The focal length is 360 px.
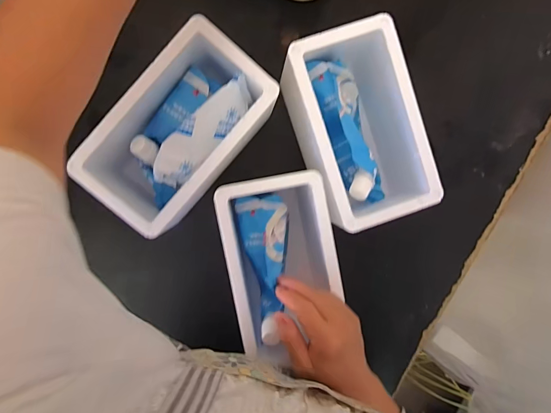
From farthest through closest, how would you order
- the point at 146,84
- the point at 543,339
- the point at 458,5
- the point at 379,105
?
the point at 543,339
the point at 458,5
the point at 379,105
the point at 146,84

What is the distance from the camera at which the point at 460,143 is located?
56.1 centimetres

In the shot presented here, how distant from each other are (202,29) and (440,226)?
446 millimetres

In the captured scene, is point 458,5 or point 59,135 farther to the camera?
point 458,5

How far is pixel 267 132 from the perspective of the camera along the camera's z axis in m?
0.538

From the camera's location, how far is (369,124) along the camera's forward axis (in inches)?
20.72

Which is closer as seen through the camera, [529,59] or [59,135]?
[59,135]

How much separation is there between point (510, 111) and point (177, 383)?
23.45 inches

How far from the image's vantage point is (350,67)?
514 millimetres

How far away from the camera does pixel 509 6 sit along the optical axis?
54.1 cm

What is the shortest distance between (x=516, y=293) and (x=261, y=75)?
2.145ft

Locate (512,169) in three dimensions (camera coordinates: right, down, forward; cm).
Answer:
(37.1, -5.9, 55.9)

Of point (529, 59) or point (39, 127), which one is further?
point (529, 59)

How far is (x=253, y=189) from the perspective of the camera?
413mm

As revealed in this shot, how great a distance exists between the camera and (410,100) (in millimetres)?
410

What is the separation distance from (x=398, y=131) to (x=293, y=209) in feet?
0.609

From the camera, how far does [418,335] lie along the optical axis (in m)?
0.563

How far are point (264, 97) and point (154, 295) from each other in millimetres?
338

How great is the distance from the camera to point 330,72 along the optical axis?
0.426m

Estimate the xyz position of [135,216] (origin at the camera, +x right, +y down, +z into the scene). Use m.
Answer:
(-0.156, 0.011, 0.398)

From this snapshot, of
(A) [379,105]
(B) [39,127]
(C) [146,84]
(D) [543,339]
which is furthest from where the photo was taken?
(D) [543,339]

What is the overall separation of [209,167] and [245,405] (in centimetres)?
24.5

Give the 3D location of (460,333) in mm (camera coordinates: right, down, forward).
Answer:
(416, 286, 804)
